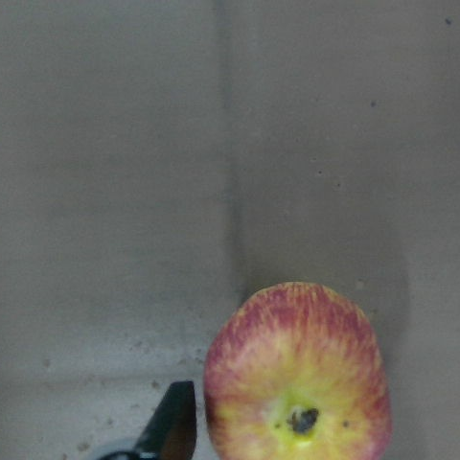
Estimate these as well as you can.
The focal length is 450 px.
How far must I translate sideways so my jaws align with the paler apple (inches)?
0.4 in left
